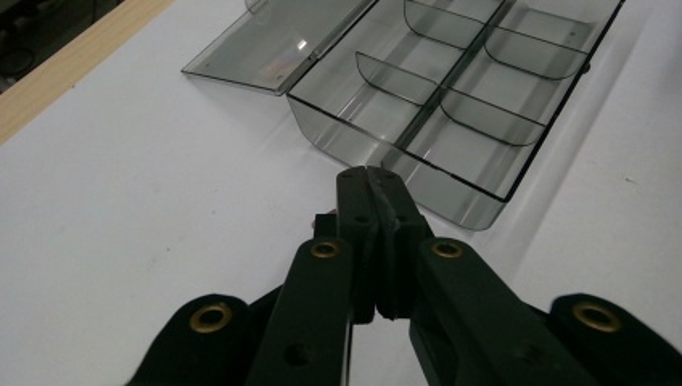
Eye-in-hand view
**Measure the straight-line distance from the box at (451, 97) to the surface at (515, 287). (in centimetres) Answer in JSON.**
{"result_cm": 11.3}

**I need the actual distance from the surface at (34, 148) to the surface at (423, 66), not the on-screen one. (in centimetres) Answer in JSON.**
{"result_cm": 29.1}

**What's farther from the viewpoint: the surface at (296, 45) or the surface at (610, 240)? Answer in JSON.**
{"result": "surface at (296, 45)"}

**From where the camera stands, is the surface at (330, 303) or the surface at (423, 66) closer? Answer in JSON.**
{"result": "surface at (330, 303)"}

